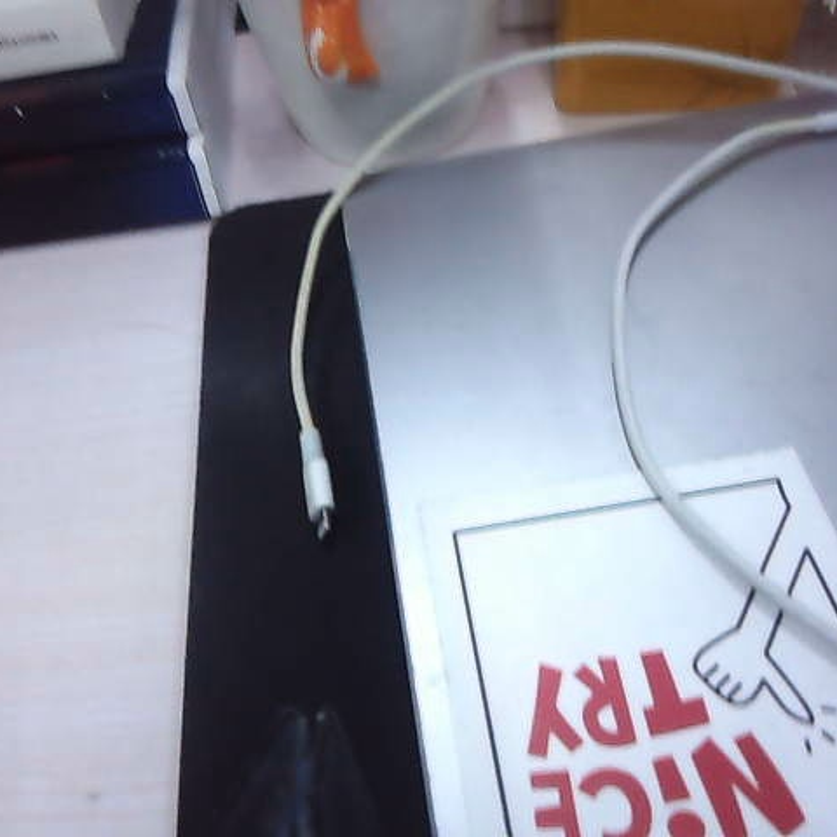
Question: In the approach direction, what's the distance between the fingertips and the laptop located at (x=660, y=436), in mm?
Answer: roughly 105mm

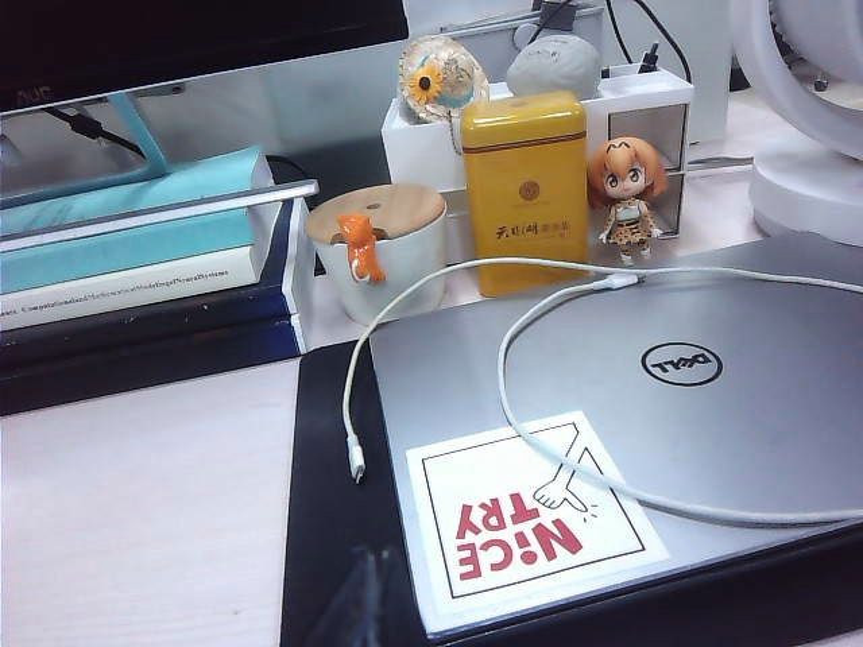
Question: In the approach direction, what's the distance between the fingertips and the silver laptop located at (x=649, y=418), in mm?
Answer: roughly 172mm

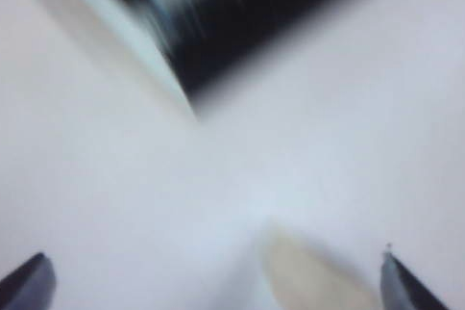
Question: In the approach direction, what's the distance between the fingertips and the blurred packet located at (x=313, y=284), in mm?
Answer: roughly 71mm

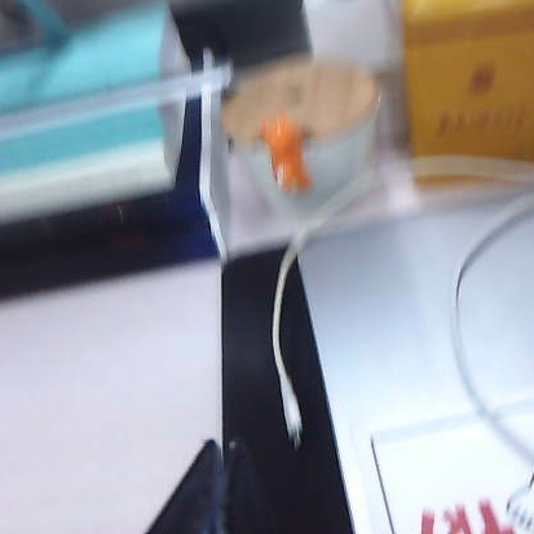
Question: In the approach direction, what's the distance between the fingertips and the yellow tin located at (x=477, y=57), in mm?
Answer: roughly 284mm

